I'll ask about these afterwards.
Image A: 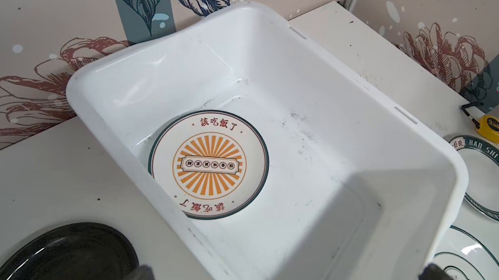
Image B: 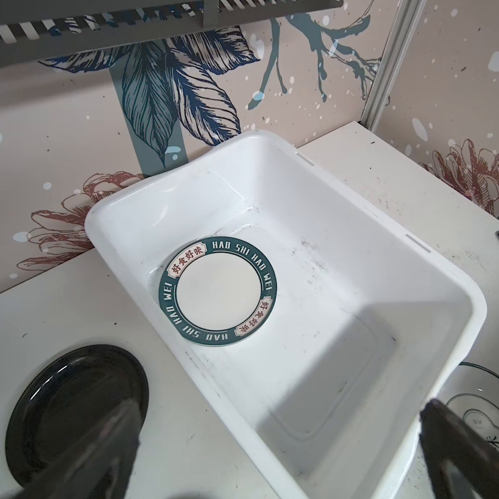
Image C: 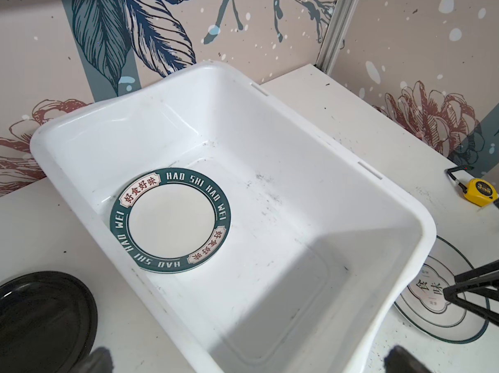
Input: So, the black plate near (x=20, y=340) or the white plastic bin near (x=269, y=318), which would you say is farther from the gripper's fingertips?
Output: The black plate.
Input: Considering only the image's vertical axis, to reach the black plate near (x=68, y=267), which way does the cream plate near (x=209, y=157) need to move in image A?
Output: Down.
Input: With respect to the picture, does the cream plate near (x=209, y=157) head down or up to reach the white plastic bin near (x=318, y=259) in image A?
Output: Down.
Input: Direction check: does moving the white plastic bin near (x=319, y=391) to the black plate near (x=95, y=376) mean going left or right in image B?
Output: Left.
